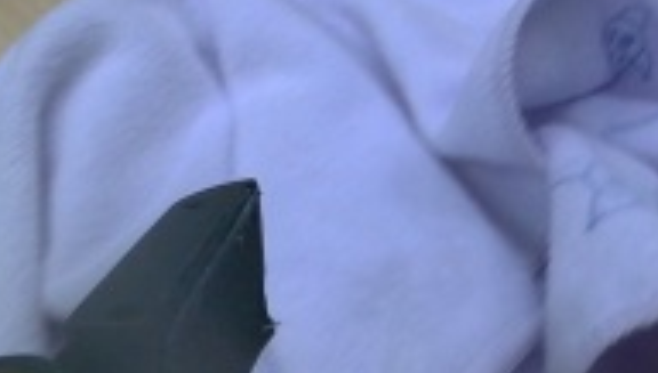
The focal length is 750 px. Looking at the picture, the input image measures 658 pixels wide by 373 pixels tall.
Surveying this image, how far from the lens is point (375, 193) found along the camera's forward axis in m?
0.206

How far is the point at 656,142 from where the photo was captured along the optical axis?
0.671 feet

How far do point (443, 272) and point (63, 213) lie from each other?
103 mm

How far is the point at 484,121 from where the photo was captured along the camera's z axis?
0.193 metres

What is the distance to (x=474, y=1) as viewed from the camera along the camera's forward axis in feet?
0.863

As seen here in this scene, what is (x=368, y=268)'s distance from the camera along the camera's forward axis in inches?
7.58

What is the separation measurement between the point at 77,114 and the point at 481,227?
12.1 centimetres

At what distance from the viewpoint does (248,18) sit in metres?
0.255

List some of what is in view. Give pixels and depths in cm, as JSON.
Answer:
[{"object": "towel", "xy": [392, 148], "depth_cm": 21.4}]

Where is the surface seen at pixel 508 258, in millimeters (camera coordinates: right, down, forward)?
(47, 19, 188)

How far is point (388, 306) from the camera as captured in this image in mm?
186

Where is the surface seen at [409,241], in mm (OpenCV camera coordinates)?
(22, 14, 195)

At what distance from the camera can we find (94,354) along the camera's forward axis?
0.232ft

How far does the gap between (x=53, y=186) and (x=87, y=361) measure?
15.3 cm

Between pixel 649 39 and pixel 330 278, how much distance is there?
11.4 centimetres
